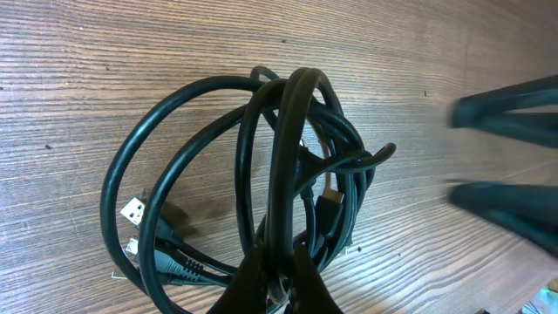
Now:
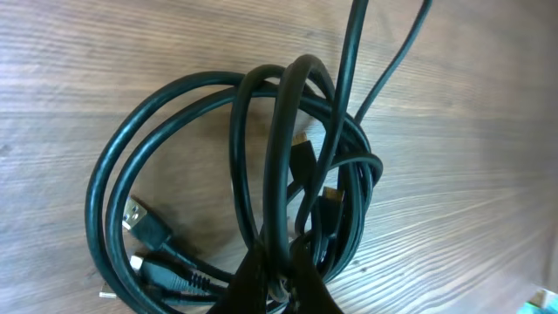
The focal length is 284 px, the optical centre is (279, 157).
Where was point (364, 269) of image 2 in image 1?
[359, 249]
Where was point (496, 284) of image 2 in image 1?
[504, 267]
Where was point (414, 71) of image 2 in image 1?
[386, 65]
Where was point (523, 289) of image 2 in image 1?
[537, 273]
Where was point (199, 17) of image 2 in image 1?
[188, 36]
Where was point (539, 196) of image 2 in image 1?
[539, 177]
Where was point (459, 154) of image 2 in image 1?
[443, 139]
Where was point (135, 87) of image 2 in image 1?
[141, 95]
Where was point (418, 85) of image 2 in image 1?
[392, 78]
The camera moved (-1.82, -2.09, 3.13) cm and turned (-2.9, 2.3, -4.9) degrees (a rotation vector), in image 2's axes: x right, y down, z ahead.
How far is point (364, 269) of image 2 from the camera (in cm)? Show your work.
Match in image 1: (359, 249)
Lens distortion: small
With the camera's turn undone = (359, 249) rotated by (2.9, -2.3, 4.9) degrees = (338, 238)
Parallax in y = 238 - 269 = -31 px
Pixels from centre = 238 - 157 = 81 px
Depth = (focal length · move down - pixels from centre · move ahead) / parallax = (284 · (-2.09) - 81 · 3.13) / (-31) = (-593.56 - 253.53) / (-31) = -847.09 / (-31) = 27.3 cm
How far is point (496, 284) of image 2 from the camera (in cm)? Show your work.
Match in image 1: (504, 267)
Lens distortion: small
With the camera's turn undone = (504, 267) rotated by (2.9, -2.3, 4.9) degrees = (473, 265)
Parallax in x = 473 - 496 = -23 px
Pixels from centre = 473 - 279 = 194 px
Depth = (focal length · move right - pixels from centre · move ahead) / parallax = (284 · (-1.82) - 194 · 3.13) / (-23) = (-516.88 - 607.22) / (-23) = -1124.1 / (-23) = 48.9 cm
